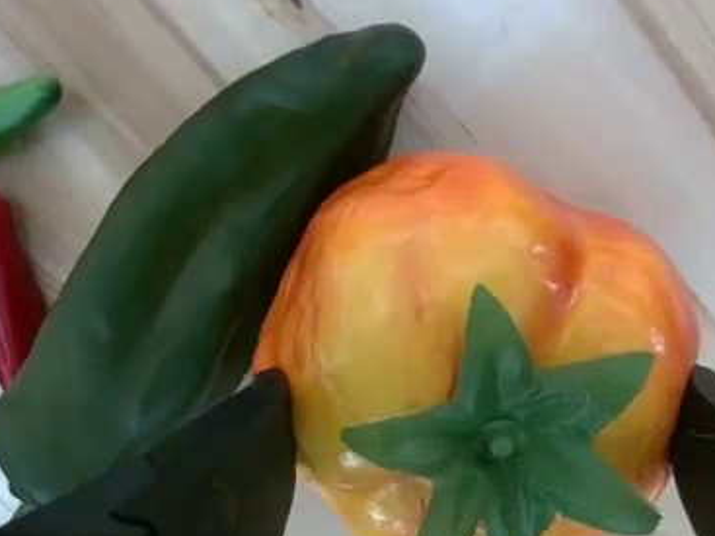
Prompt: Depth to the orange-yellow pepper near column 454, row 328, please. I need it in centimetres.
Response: 8.7 centimetres, roughly.

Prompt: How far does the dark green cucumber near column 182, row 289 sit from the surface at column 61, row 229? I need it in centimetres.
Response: Roughly 5.0 centimetres.

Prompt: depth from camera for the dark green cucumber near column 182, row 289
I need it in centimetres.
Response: 13.3 centimetres.

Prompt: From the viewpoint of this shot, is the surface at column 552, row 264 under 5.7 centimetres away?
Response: No

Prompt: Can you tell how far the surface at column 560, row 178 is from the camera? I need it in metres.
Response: It's about 0.145 metres away.

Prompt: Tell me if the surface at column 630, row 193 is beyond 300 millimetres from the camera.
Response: No

